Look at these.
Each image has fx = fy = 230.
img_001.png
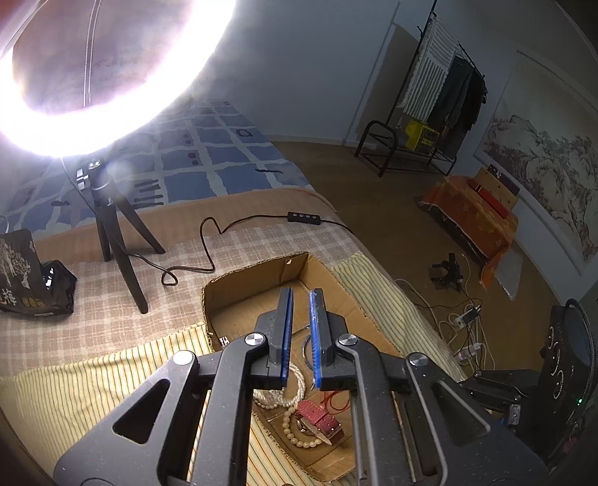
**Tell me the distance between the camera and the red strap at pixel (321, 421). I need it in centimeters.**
about 16.5 cm

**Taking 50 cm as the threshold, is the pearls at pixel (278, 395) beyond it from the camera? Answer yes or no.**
no

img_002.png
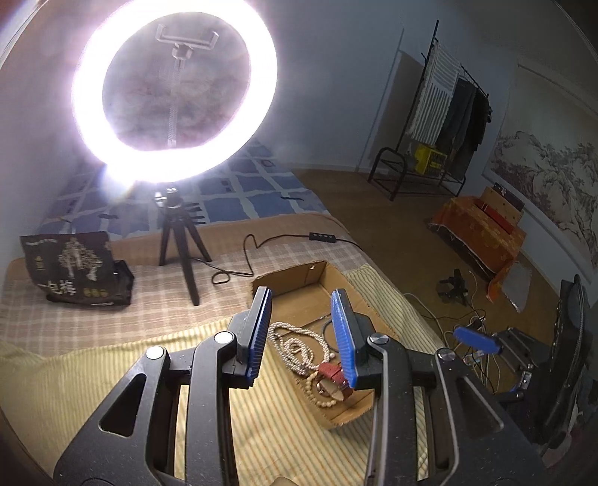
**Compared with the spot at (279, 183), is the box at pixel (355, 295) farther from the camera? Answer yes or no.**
no

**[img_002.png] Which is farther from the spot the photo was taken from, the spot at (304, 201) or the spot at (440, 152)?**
the spot at (440, 152)

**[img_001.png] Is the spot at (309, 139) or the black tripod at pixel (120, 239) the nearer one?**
the black tripod at pixel (120, 239)

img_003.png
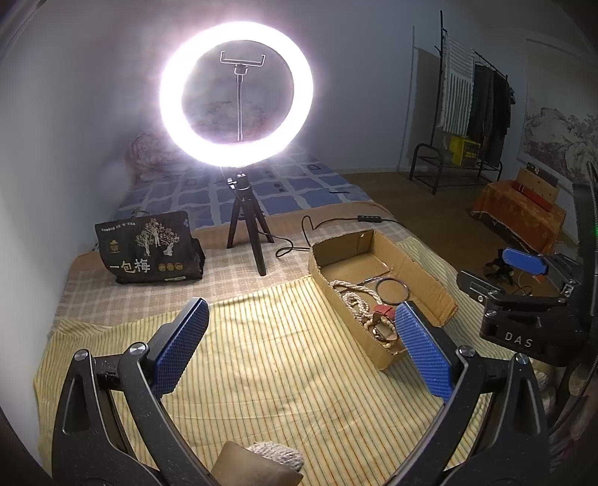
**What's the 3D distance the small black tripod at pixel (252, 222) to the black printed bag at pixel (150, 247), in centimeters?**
about 21.5 cm

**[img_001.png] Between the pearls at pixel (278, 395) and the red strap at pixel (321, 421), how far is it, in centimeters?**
about 7.4 cm

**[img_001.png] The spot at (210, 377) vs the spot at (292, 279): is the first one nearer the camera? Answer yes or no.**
yes

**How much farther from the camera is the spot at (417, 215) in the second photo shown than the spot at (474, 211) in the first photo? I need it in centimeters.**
54.3 cm

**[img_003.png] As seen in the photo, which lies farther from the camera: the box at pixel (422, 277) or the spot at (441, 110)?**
the spot at (441, 110)

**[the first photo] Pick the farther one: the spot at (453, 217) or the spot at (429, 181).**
the spot at (429, 181)

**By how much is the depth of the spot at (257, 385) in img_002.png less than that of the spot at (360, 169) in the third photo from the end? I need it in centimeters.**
140.0 cm

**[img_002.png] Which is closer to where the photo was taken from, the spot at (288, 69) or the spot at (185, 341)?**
the spot at (185, 341)

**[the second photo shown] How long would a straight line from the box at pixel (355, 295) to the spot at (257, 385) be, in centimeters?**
about 22.3 cm

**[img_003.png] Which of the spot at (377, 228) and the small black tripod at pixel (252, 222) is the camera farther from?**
the spot at (377, 228)

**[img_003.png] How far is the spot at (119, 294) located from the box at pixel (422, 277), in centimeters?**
about 61.6 cm

